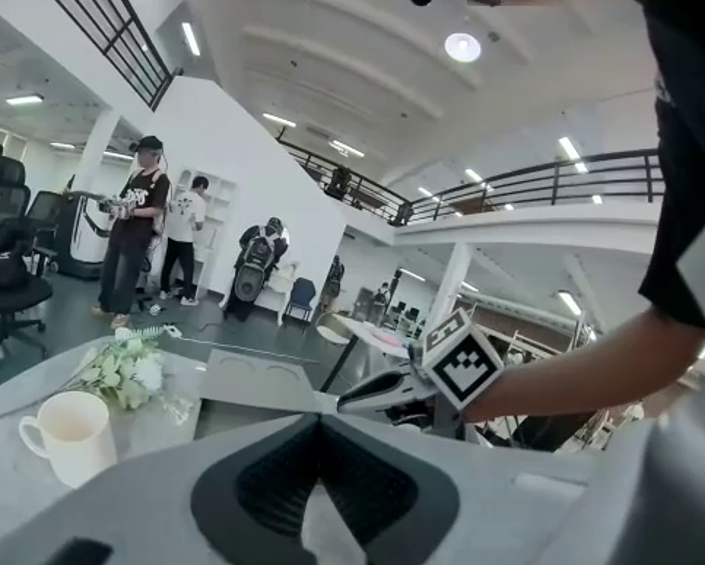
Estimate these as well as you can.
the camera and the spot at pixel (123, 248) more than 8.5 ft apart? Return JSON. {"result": false}
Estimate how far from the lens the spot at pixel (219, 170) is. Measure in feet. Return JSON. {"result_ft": 9.8}
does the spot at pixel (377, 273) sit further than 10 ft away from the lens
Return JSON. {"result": true}
